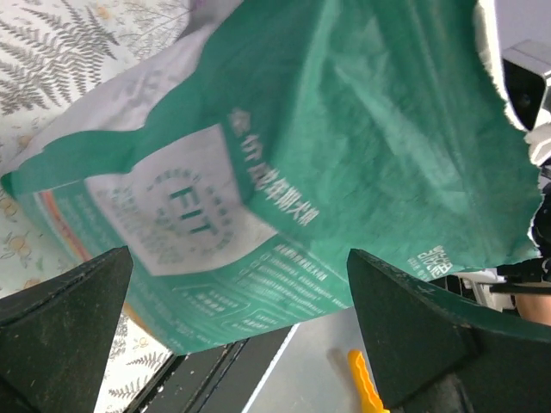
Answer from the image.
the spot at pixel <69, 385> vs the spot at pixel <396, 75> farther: spot at pixel <396, 75>
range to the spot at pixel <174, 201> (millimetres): 151
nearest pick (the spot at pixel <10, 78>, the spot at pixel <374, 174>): spot at pixel <374, 174>
